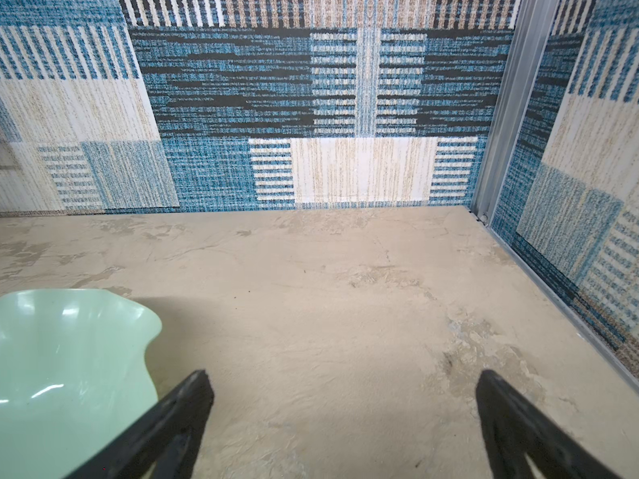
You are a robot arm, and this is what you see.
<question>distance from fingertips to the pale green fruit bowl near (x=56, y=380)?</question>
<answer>Roughly 25.3 cm.</answer>
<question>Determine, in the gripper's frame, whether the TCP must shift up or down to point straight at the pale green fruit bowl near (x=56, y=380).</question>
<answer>Down.</answer>
